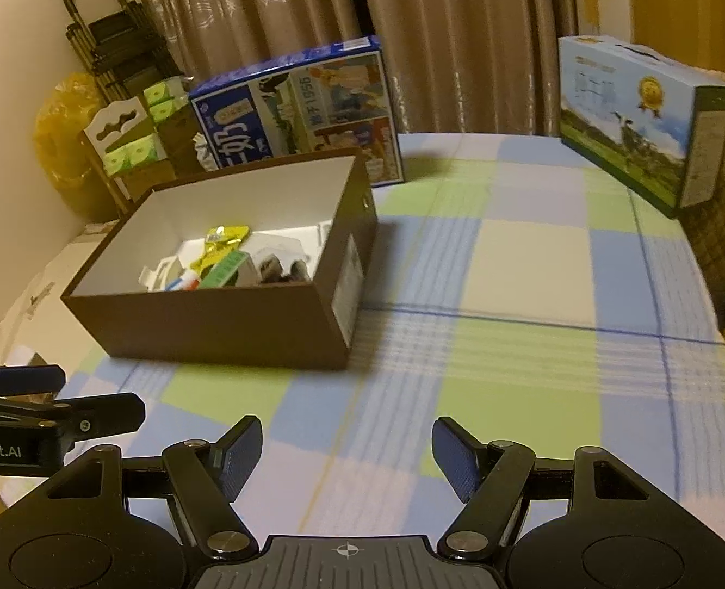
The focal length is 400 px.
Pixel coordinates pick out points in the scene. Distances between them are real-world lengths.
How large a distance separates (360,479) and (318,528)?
54 mm

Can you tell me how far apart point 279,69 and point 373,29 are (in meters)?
1.221

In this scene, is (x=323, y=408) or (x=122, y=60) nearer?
(x=323, y=408)

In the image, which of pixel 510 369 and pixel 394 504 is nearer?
pixel 394 504

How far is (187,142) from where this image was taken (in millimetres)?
1294

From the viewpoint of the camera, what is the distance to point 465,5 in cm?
120.6

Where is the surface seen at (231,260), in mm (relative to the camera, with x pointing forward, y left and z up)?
(469, 156, 42)

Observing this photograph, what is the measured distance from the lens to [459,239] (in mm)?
507

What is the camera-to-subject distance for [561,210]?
1.681 feet

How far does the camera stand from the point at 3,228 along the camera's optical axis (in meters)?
1.191

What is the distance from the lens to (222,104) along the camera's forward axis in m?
0.520

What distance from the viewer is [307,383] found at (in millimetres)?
393

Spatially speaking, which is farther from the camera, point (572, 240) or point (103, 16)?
point (103, 16)

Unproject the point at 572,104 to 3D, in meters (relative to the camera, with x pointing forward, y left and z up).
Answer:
(0.570, -0.357, 0.327)

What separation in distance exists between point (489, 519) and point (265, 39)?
78.40 inches

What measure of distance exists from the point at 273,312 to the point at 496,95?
5.020ft

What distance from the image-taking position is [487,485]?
0.238ft

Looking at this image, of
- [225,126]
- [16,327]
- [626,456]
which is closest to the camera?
[626,456]

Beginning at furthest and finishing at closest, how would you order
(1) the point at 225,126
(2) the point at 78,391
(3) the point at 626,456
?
(1) the point at 225,126 → (2) the point at 78,391 → (3) the point at 626,456

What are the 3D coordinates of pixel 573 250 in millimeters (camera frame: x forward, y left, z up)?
(453, -260, 58)

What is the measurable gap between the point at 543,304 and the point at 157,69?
2170 mm

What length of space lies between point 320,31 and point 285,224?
1.282 m

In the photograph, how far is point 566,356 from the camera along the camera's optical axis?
1.161 ft
